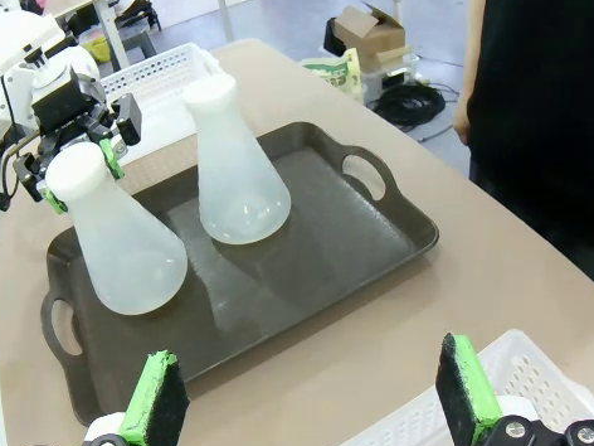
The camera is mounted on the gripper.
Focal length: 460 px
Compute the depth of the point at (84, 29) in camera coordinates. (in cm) 382.1 cm
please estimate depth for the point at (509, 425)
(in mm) 86 mm
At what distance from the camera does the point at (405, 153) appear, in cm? 57.4 cm
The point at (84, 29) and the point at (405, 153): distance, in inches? 169.6 in
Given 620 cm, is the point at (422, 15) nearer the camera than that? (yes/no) Yes
